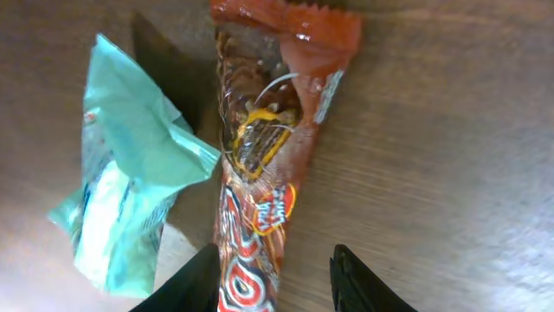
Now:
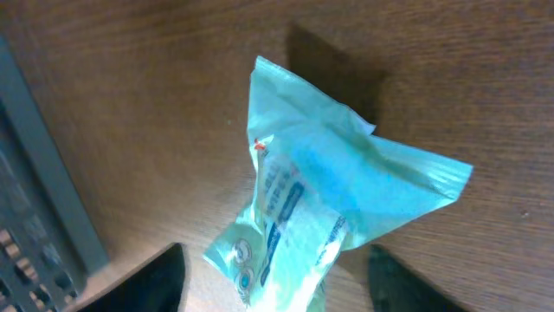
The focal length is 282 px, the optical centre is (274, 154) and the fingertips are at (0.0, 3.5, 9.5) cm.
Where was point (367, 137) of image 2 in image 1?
[168, 122]
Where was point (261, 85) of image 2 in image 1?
[102, 60]
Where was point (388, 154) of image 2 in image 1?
[177, 137]
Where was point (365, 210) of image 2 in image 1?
[151, 177]
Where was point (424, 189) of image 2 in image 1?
[196, 168]
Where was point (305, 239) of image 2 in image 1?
[107, 197]
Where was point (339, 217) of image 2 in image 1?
[129, 181]
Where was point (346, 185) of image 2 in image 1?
[143, 157]
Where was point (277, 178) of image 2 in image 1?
[95, 145]
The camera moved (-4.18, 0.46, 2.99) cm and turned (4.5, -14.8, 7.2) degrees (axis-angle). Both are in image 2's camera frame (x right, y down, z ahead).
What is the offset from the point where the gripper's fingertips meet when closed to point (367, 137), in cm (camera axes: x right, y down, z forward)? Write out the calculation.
Same point in image 1: (168, 122)
Lens distortion: small
Without the rotation = (168, 122) rotated by (-4.5, 14.8, -7.2) degrees = (244, 154)
Disparity in x = 244 − 367 = -123 px
Pixels from centre = 244 − 274 = -30 px
Depth = (focal length × move right − pixels from centre × move ahead) / disparity = (282 × (-4.18) − (-30) × 2.99) / (-123) = (-1178.76 − (-89.7)) / (-123) = -1089.06 / (-123) = 8.9 cm
Right of the camera = (x − centre x) × depth / focal length = (367 − 274) × 8.9 / 282 = 2.9 cm
Down from the camera = (y − centre y) × depth / focal length = (137 − 154) × 8.9 / 282 = -0.5 cm
Offset = (right, down, depth) − fingertips = (2.9, -0.5, 8.9) − (0.0, 3.5, 9.5) = (2.9, -4.0, -0.6) cm
Would the fingertips close on that exact spot? no
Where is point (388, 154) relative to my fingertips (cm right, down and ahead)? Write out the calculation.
Same point in image 1: (177, 137)
Lens distortion: small
Without the rotation = (177, 137) rotated by (-4.5, 14.8, -7.2) degrees = (253, 167)
Disparity in x = 253 − 388 = -135 px
Pixels from centre = 253 − 274 = -21 px
Depth = (focal length × move right − pixels from centre × move ahead) / disparity = (282 × (-4.18) − (-21) × 2.99) / (-135) = (-1178.76 − (-62.79)) / (-135) = -1115.97 / (-135) = 8.3 cm
Right of the camera = (x − centre x) × depth / focal length = (388 − 274) × 8.3 / 282 = 3.4 cm
Down from the camera = (y − centre y) × depth / focal length = (154 − 154) × 8.3 / 282 = 0.0 cm
Offset = (right, down, depth) − fingertips = (3.4, 0.0, 8.3) − (0.0, 3.5, 9.5) = (3.4, -3.5, -1.2) cm
Would the fingertips close on that exact spot? no
